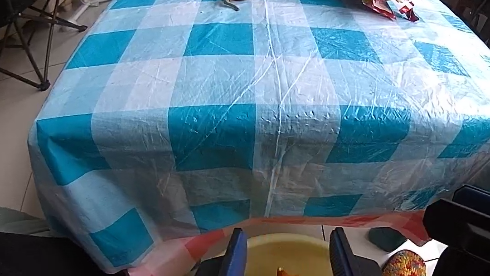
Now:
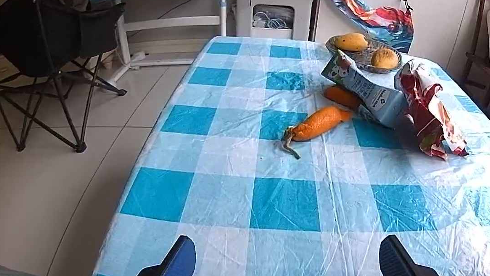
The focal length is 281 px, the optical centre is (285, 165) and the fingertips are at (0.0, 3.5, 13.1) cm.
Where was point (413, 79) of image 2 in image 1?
out of view
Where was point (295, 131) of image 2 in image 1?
out of view
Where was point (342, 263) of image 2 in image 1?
[274, 77]
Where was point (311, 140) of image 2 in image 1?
out of view
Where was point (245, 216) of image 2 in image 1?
[180, 49]
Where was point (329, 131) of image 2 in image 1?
out of view
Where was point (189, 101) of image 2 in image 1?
out of view
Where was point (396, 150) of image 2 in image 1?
[339, 8]
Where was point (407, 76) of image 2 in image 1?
out of view
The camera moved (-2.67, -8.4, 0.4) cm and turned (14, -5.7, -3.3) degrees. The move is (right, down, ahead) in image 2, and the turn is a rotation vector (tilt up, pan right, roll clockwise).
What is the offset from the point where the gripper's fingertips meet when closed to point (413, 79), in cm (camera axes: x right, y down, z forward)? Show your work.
In image 1: out of view, so can't triangulate
Depth ~ 28.8 cm
Right of the camera ~ 14.7 cm
Down from the camera ~ -9.9 cm
From the fingertips = (right, down, depth) - fingertips = (14.7, -9.9, 28.8) - (0.0, 3.5, 13.1) = (14.7, -13.4, 15.7) cm
Between the fingers? no
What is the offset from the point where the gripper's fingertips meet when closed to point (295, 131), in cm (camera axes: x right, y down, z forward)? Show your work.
In image 1: out of view, so can't triangulate
Depth ~ 27.5 cm
Right of the camera = (x - centre x) * depth / focal length = (295 - 285) * 27.5 / 281 = 1.0 cm
Down from the camera = (y - centre y) * depth / focal length = (131 - 165) * 27.5 / 281 = -3.3 cm
From the fingertips = (right, down, depth) - fingertips = (1.0, -3.3, 27.5) - (0.0, 3.5, 13.1) = (1.0, -6.8, 14.4) cm
Between the fingers? no
